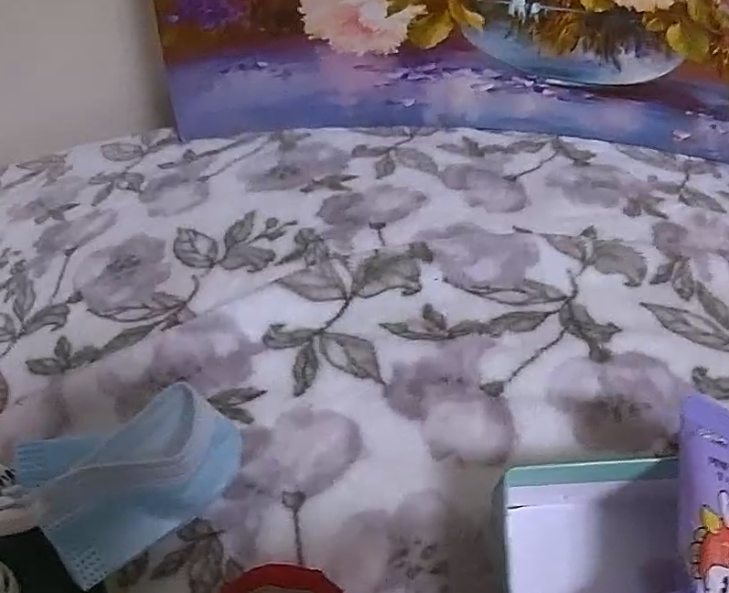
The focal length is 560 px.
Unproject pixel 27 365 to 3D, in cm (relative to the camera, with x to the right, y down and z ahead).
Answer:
(-19.5, 2.9, 28.4)

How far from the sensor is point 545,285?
29.2 centimetres

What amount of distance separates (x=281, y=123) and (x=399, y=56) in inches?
4.19

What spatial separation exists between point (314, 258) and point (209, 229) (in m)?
0.081

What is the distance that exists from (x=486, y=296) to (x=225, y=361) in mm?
136

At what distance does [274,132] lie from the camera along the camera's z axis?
17.23 inches

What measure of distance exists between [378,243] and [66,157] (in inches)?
13.19

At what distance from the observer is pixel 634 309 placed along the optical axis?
28.1cm

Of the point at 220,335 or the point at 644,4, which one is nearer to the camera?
the point at 220,335

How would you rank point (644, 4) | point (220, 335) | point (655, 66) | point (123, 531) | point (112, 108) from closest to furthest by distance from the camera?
point (123, 531) < point (220, 335) < point (644, 4) < point (655, 66) < point (112, 108)

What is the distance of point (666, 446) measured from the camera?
0.221 meters

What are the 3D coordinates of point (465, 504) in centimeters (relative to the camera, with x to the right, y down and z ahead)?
(4.0, 8.1, 20.9)

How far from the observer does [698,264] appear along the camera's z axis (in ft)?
1.002

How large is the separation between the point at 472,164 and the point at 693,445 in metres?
0.260

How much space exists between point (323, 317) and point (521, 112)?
0.247 m

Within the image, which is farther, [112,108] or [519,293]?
[112,108]

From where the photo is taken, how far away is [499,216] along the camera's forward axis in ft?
1.122

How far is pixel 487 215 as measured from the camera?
0.343 m

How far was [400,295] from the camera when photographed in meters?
0.294

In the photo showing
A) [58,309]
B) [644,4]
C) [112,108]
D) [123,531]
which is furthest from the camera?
[112,108]

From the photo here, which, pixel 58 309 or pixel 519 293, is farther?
pixel 58 309

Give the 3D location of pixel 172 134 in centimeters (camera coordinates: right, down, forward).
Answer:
(-16.4, -14.8, 46.0)

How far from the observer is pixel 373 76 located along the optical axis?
0.411 m
